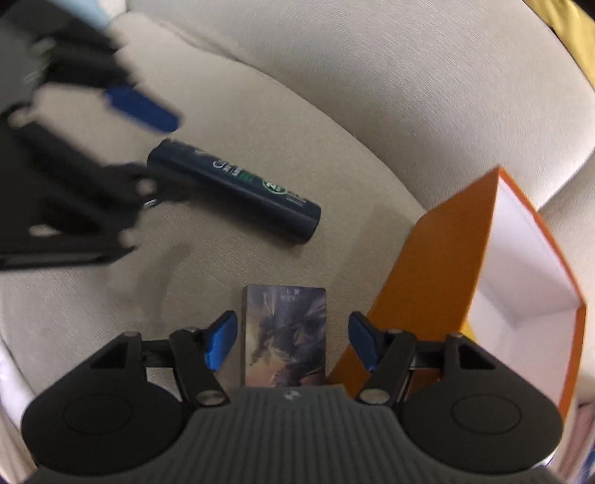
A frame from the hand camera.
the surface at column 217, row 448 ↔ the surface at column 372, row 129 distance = 0.32 meters
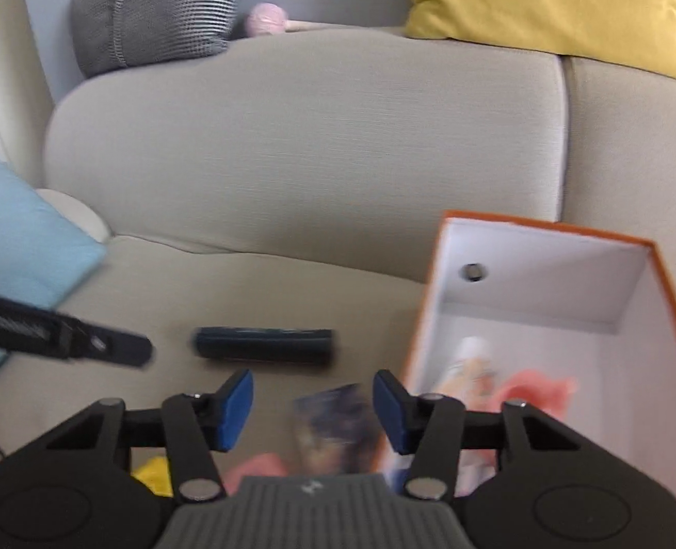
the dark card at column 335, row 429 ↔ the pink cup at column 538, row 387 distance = 0.15 meters
